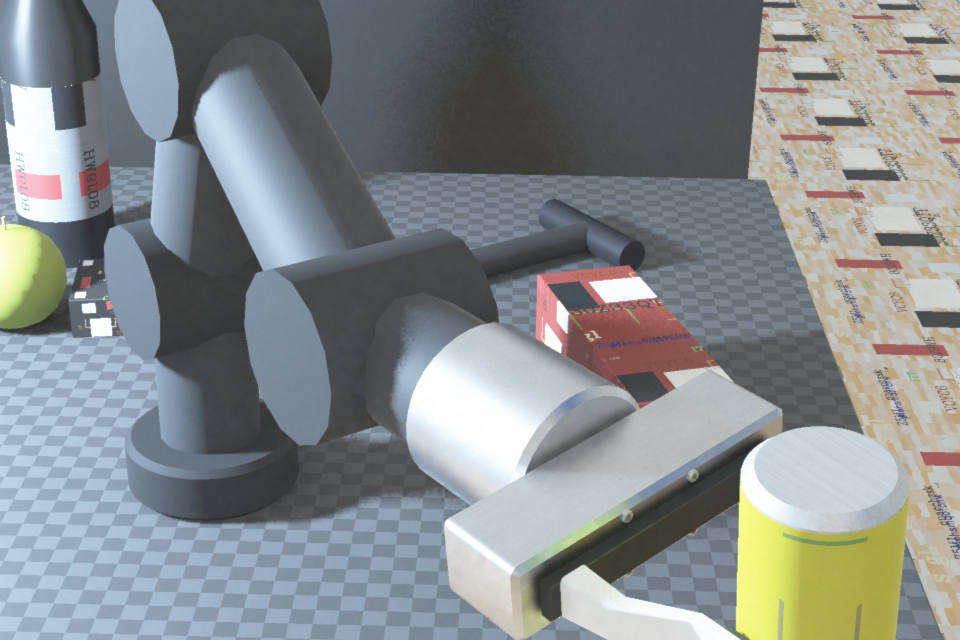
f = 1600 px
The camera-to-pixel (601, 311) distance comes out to 42 in.
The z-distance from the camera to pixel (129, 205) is 56 in.
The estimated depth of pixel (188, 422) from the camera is 37 in.
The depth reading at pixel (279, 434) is 38 in.
